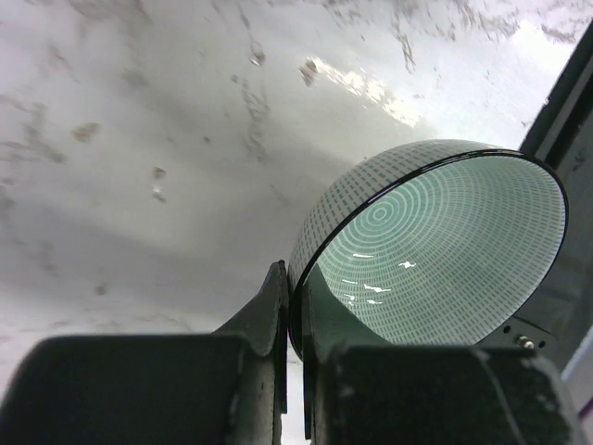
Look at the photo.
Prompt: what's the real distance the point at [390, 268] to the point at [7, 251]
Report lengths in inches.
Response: 6.9

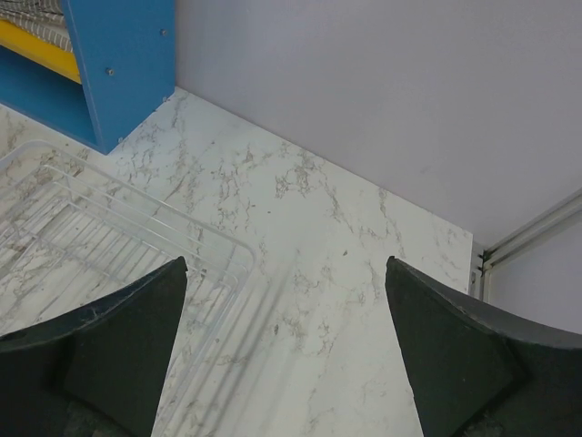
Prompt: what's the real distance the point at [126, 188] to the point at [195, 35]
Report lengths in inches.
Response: 11.2

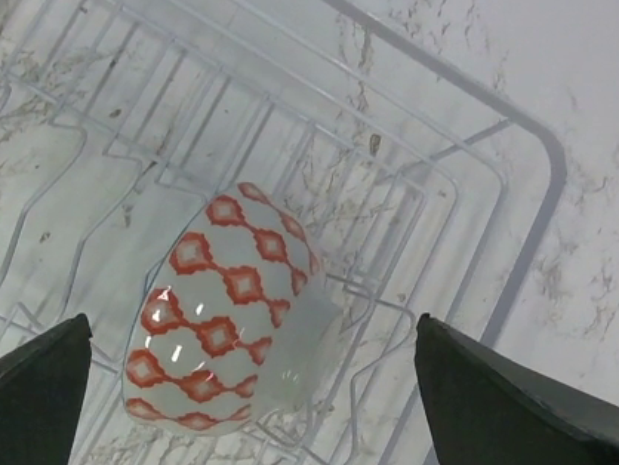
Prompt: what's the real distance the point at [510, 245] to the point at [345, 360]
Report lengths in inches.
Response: 5.3

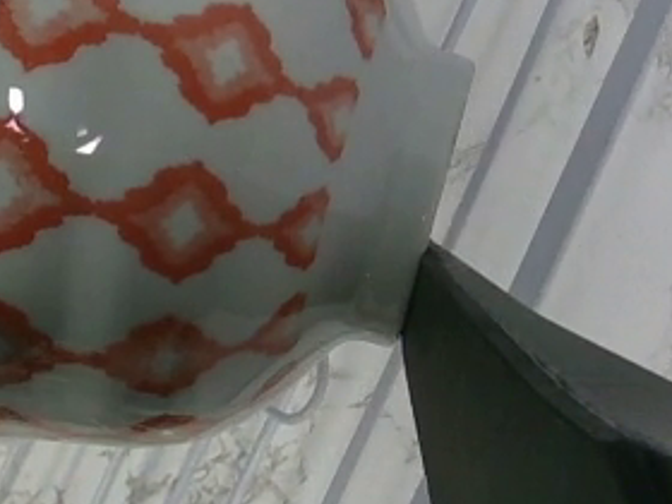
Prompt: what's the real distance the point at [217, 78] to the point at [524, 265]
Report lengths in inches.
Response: 9.3

